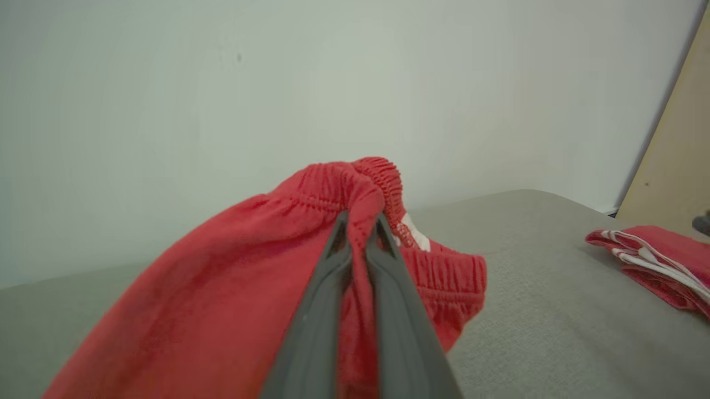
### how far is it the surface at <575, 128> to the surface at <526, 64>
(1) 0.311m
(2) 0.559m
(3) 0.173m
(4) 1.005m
(1) 0.311m

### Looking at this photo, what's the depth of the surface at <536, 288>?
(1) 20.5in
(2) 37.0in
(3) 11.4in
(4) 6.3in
(3) 11.4in

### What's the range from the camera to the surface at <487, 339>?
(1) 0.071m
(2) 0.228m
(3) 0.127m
(2) 0.228m

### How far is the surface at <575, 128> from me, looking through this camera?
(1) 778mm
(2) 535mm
(1) 778mm

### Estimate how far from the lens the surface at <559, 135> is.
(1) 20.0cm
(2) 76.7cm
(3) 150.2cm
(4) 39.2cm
(2) 76.7cm

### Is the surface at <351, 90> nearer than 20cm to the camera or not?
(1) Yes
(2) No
(2) No

